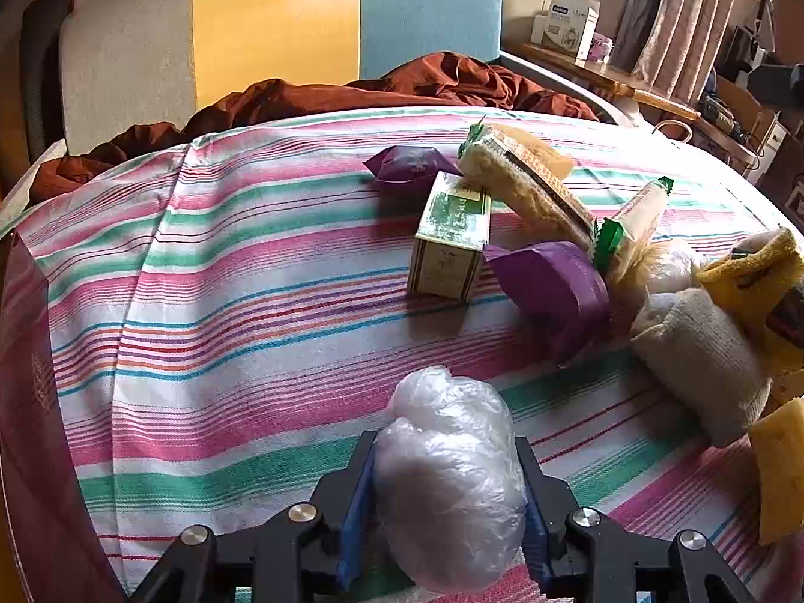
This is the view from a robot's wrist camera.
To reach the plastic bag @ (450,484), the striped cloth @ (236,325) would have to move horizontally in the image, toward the right.
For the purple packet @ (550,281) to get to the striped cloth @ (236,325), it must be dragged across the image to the left.
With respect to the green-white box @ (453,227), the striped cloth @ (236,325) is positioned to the left in the frame.
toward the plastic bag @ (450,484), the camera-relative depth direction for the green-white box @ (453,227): closer
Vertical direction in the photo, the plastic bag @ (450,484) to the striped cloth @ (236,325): up.
